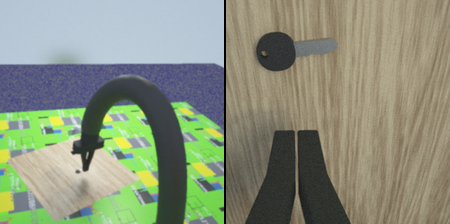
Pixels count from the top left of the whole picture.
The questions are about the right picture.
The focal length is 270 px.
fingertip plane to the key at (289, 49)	26 millimetres
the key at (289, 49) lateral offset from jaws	left by 3 millimetres
